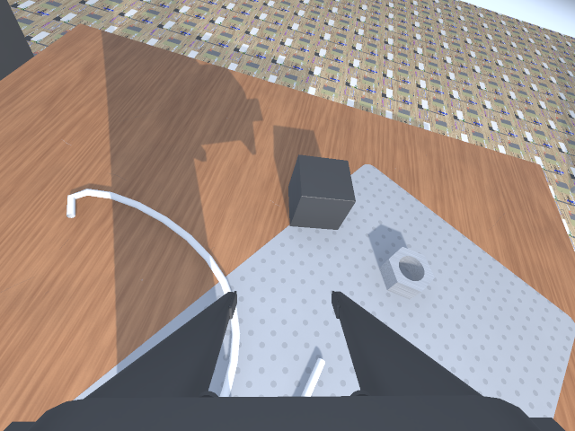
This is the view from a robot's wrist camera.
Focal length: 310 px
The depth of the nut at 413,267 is 11.6 inches.
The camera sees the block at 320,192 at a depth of 10.7 inches.
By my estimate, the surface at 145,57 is 16.1 inches from the camera.
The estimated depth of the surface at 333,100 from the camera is 78.4 inches.
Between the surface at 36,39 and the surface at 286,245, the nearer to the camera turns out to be the surface at 286,245.
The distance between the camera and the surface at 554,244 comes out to 14.3 inches.
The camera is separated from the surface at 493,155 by 17.3 inches.
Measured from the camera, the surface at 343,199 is 10.7 inches away.
